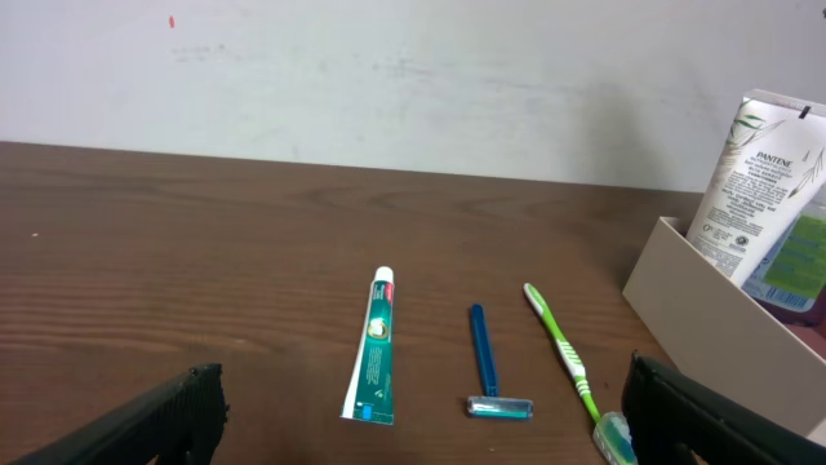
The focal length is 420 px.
To grasp the tube at pixel column 769, row 176, the jaws have to slide right.
The straight-line distance between the gripper tips and the green toothbrush at pixel column 612, row 434 is 9.1 inches.
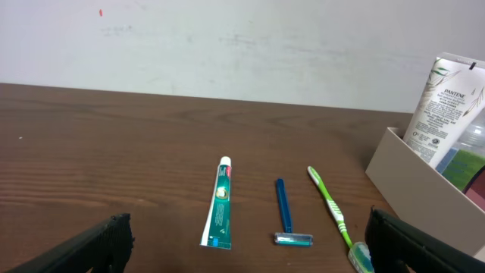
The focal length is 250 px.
To grasp the green toothbrush at pixel column 359, row 255, the jaws have to slide right.
The straight-line distance between the gripper tips and the tube at pixel column 452, row 103 is 13.1 inches.
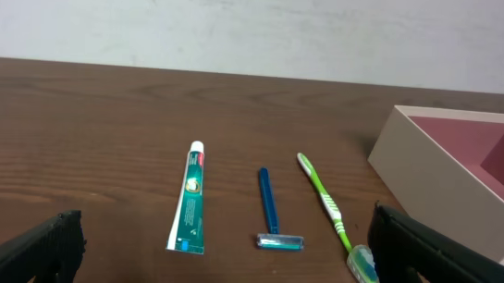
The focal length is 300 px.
To grasp the green toothbrush at pixel column 361, row 263, the jaws have to slide right.
